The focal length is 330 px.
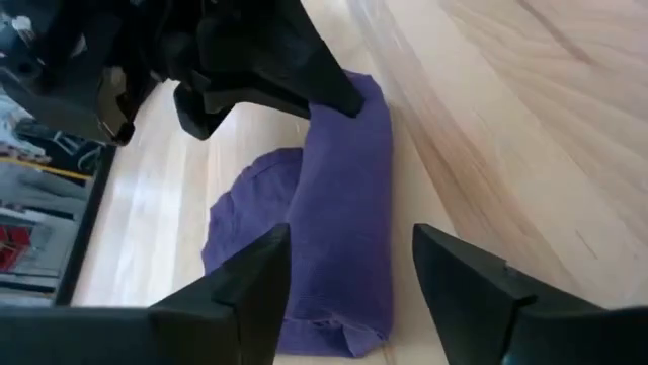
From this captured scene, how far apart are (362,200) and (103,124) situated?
12.1 cm

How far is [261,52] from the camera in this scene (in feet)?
0.509

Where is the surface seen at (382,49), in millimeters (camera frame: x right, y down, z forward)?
(37, -91, 217)

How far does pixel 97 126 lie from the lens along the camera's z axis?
0.473 feet

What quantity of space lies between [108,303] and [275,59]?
0.363 m

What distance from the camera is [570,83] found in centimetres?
12.9

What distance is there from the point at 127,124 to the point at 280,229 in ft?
0.386

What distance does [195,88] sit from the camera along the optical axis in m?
0.180

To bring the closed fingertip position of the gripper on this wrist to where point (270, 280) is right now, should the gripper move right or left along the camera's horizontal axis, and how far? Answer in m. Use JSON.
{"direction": "left", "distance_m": 0.023}

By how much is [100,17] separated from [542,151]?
7.71 inches

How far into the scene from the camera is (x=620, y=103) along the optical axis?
4.54 inches

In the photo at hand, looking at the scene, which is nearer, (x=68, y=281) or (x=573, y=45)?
(x=573, y=45)

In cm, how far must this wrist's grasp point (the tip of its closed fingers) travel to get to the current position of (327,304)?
3.4

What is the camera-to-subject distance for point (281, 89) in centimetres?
17.4

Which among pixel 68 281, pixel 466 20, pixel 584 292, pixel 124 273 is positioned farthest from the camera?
pixel 68 281

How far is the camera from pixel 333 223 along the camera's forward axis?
14.2 cm

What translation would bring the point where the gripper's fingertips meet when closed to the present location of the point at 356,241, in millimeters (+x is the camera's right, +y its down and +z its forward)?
(3, 5, 32)

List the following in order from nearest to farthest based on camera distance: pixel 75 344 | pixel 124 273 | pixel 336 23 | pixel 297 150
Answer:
pixel 75 344 → pixel 297 150 → pixel 336 23 → pixel 124 273

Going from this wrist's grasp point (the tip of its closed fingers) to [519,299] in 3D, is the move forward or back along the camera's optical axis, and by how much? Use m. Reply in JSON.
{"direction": "back", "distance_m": 0.049}

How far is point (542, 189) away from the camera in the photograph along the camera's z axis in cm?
12.2

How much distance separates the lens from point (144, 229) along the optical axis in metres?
0.385

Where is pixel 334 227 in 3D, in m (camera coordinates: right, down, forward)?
(0.003, 0.018, 0.142)

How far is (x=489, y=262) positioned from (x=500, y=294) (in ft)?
0.042

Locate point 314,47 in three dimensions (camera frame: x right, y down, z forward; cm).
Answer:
(-0.6, -6.7, 15.9)

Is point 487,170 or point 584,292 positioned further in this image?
point 487,170

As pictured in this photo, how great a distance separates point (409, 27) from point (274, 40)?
98 mm

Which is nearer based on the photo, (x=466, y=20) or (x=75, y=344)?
(x=75, y=344)
